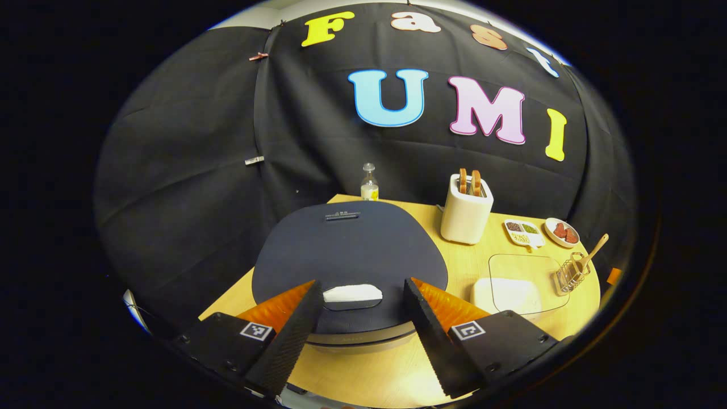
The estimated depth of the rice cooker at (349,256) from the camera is 20.5 cm.
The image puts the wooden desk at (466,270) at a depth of 38.3 cm.
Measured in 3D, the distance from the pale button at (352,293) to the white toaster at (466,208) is 40.2 cm.
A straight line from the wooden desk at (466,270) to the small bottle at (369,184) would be 43.7 cm long.
